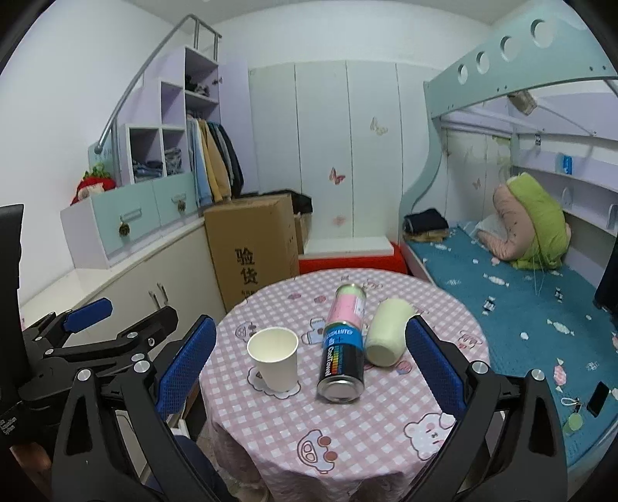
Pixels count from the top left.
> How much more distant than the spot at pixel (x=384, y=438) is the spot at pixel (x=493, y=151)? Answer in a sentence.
Along the optical axis, the spot at pixel (x=493, y=151) is offset behind the spot at pixel (x=384, y=438) by 1.24 m.
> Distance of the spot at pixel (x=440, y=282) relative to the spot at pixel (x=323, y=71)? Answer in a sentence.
The distance separating the spot at pixel (x=323, y=71) and the spot at pixel (x=440, y=282) is roughly 1.67 m.
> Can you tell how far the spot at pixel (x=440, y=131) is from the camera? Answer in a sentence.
The estimated depth of the spot at pixel (x=440, y=131) from the camera is 1.48 m.
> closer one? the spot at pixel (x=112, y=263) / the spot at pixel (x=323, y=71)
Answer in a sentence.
Of the spot at pixel (x=323, y=71) and the spot at pixel (x=112, y=263), the one nearer the lens is the spot at pixel (x=112, y=263).
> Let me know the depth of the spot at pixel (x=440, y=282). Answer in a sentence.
The spot at pixel (x=440, y=282) lies at roughly 1.07 m from the camera.
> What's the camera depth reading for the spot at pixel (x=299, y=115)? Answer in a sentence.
The estimated depth of the spot at pixel (x=299, y=115) from the camera is 1.59 m.
